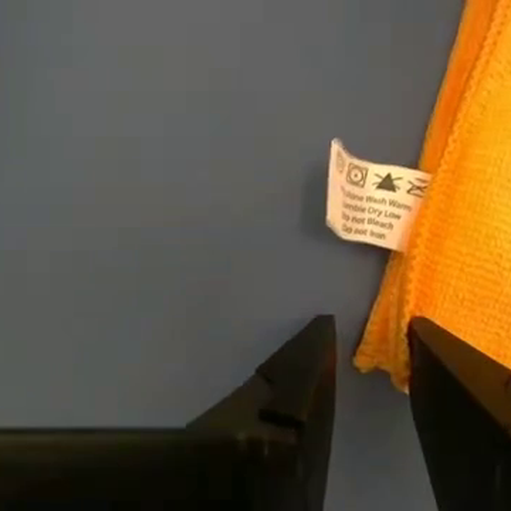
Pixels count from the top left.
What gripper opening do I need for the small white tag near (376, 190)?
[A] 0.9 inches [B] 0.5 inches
[A] 0.9 inches
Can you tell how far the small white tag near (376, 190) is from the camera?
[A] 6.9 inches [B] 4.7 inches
[B] 4.7 inches
